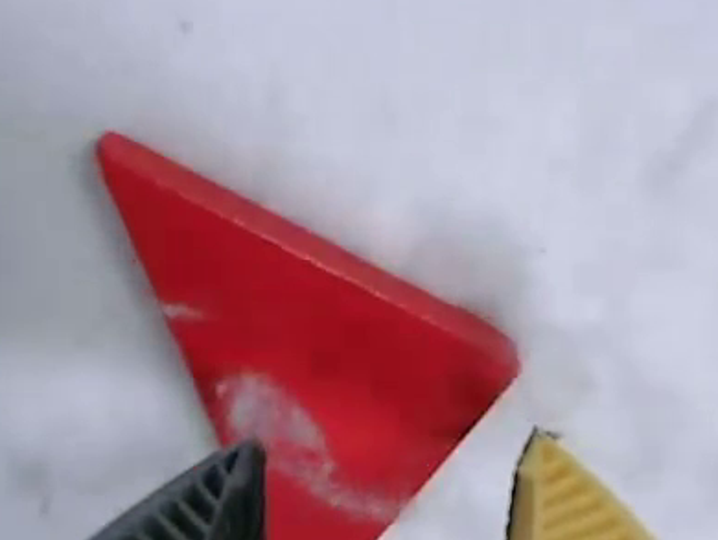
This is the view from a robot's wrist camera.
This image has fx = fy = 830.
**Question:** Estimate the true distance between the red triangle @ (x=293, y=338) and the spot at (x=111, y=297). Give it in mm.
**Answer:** 28

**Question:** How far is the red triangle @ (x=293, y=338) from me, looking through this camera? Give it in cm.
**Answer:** 12.1

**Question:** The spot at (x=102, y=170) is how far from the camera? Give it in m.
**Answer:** 0.111

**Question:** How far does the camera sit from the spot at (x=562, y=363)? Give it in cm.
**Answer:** 13.3

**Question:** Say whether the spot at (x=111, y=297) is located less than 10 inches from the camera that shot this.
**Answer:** yes

